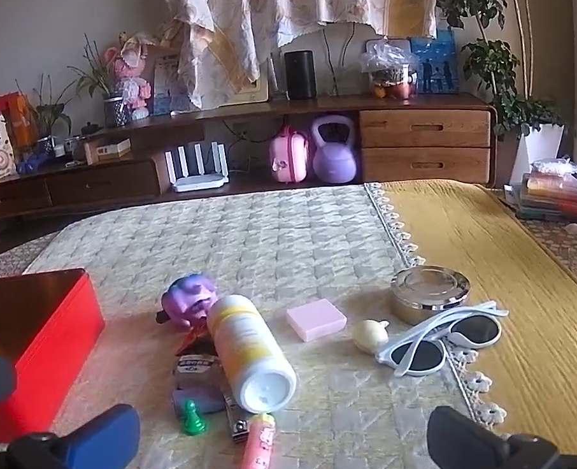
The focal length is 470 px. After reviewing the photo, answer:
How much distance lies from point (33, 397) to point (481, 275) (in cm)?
43.6

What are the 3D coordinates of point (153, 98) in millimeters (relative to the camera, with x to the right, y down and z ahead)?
(-614, -640, 2077)

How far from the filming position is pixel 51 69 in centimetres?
208.9

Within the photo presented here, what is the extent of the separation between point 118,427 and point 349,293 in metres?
0.367

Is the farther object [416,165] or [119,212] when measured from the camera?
[416,165]

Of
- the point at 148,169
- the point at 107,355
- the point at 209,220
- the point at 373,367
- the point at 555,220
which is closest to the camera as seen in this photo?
the point at 373,367

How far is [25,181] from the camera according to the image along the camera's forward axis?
6.517ft

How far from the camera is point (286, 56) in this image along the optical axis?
6.201 feet

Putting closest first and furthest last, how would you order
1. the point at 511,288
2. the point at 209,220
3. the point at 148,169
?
1. the point at 511,288
2. the point at 209,220
3. the point at 148,169

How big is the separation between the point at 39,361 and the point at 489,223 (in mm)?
544

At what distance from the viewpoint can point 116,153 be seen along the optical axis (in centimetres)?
195.2

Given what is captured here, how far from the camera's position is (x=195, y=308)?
1.335 feet

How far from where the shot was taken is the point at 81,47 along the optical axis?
2.024 meters

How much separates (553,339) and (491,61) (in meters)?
1.616

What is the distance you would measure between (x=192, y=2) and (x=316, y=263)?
1.613 metres

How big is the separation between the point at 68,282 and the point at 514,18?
1.826 meters

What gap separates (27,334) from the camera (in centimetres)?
44.3

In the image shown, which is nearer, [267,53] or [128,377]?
[128,377]

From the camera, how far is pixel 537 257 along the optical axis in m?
0.497

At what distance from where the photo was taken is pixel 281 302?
1.505ft

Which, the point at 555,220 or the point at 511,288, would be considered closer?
the point at 511,288

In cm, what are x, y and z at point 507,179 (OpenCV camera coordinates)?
(85.2, -23.6, 172.0)

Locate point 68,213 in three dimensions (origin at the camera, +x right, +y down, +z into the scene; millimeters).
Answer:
(-1013, -122, 2036)
